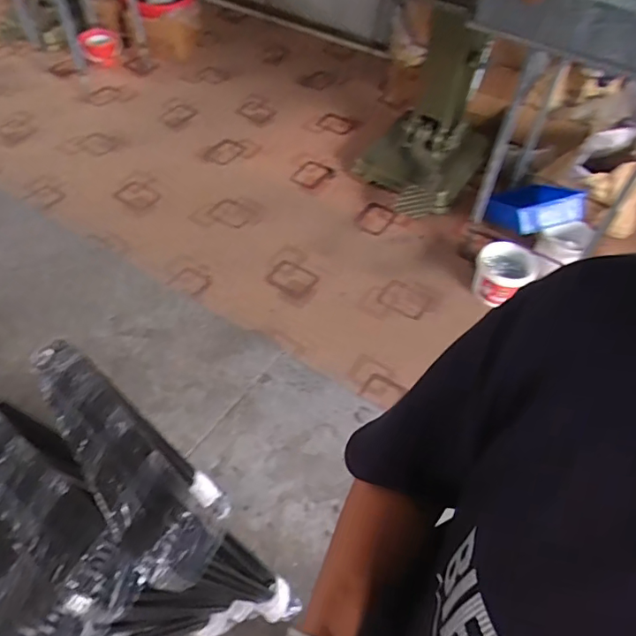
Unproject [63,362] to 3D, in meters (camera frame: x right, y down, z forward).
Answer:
(-0.321, 0.056, 0.654)

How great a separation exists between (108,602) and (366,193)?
194.7 cm

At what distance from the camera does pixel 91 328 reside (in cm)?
178.8

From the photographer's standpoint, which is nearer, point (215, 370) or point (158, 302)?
point (215, 370)

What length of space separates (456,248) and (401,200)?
0.34 m

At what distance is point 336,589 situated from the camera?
0.36 m

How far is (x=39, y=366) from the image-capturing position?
2.152ft

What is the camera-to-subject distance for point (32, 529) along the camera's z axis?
53.8cm

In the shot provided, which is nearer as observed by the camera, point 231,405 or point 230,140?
point 231,405

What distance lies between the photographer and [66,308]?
1.87 m

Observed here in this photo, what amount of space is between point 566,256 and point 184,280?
53.61 inches

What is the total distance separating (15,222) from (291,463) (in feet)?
5.02

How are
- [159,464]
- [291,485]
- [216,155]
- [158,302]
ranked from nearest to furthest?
[159,464], [291,485], [158,302], [216,155]

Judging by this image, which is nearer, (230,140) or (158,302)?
(158,302)

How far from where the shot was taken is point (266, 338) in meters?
1.78

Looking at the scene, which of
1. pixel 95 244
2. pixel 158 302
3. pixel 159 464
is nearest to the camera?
pixel 159 464

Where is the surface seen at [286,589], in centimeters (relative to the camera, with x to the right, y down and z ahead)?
(-6.5, 56.1, 107.1)

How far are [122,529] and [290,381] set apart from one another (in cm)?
109.7

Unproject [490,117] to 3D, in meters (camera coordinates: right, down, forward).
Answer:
(0.787, -0.916, 2.366)

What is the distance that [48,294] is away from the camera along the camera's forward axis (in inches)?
75.59

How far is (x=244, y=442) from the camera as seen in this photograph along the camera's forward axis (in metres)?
1.51

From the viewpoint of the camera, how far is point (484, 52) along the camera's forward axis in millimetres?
1956

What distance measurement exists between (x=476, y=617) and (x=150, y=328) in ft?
5.40
